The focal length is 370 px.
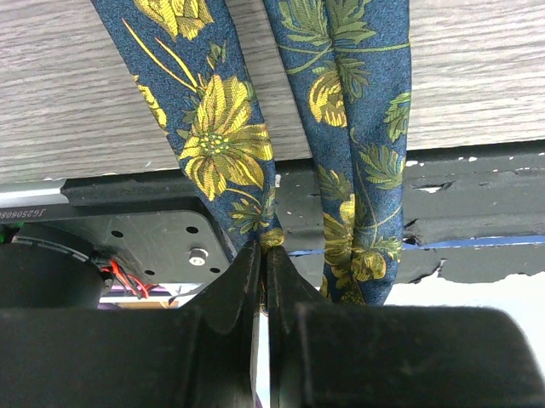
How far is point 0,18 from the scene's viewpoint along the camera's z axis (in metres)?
0.113

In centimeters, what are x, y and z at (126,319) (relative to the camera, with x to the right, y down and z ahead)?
(-1.3, 1.1, 3.3)

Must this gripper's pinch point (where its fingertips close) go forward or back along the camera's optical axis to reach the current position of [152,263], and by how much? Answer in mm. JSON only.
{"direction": "forward", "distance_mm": 65}

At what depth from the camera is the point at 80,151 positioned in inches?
6.15

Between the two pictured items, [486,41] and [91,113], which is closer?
[486,41]

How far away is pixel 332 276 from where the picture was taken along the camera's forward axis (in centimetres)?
17.2

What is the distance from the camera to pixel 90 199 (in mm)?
179

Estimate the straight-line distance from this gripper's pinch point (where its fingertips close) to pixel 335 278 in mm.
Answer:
43

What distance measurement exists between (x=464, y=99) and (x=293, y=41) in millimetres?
64

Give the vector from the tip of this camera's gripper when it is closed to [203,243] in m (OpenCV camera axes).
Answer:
(-0.033, 0.002, 0.046)

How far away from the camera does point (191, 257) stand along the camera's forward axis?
206mm

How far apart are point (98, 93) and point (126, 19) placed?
0.038 m

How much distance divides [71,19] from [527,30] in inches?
5.45

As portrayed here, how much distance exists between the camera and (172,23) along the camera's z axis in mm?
105

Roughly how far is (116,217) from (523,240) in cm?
20.5

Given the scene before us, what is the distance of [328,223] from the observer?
162 millimetres

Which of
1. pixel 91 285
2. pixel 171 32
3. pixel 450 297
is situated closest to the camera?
pixel 171 32

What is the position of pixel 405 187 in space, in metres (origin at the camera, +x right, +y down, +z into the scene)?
(0.059, -0.007, 0.164)

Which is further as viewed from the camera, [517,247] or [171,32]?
[517,247]

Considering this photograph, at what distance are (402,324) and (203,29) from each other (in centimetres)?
10.1

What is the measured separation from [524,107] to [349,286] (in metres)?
0.098

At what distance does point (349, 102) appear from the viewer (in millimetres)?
124

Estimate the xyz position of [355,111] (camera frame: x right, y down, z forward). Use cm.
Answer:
(2.8, -3.1, 12.5)

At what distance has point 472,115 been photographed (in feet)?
0.439

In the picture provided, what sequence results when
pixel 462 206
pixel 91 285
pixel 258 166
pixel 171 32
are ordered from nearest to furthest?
pixel 171 32, pixel 258 166, pixel 462 206, pixel 91 285

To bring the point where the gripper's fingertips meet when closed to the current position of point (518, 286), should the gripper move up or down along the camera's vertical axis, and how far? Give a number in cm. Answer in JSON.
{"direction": "down", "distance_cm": 3.2}

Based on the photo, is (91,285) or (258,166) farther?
(91,285)
